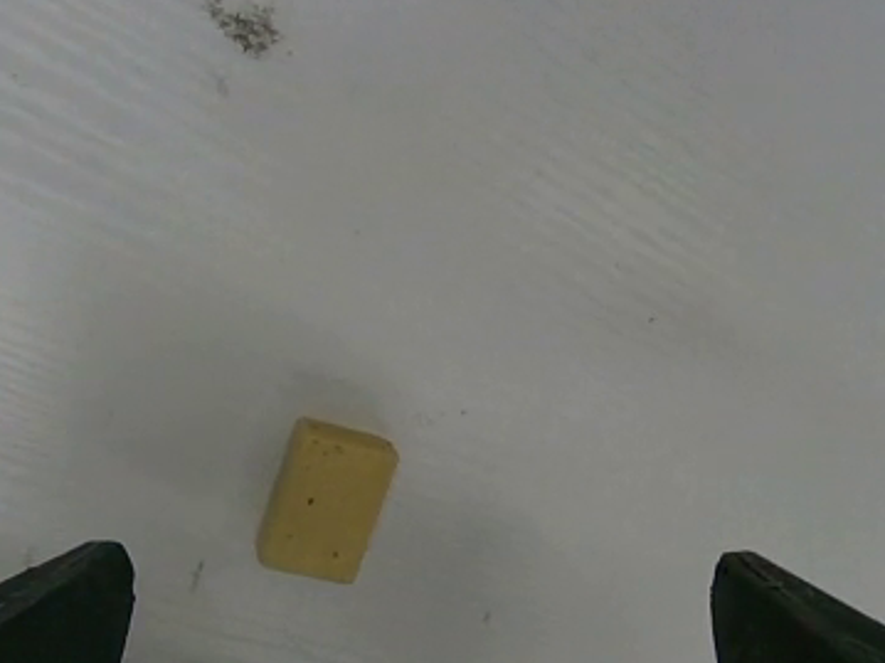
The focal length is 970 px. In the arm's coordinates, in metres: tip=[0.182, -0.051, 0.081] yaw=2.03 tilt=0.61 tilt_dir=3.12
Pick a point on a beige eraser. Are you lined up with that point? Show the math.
Beige eraser: pixel (331, 486)
Going straight down, the gripper lands at: (339, 438)
Error right in the image ≈ -0.002 m
Error up in the image ≈ -0.010 m
Image right, in the arm's axes = (cos(yaw), sin(yaw)) = (cos(2.03), sin(2.03)) = (-0.443, 0.896)
Image up, in the arm's axes = (-sin(yaw), cos(yaw)) = (-0.896, -0.443)
Move = error right × image right + error up × image up = -0.002 × (-0.443, 0.896) + (-0.010) × (-0.896, -0.443) = (0.010, 0.003) m
New position = tip + move = (0.182, -0.051) + (0.010, 0.003) = (0.192, -0.048) m
Length of the move = √(0.010² + 0.003²) = 0.010 m
Lined up (within 0.02 m)? 0.010 < 0.02, so yes
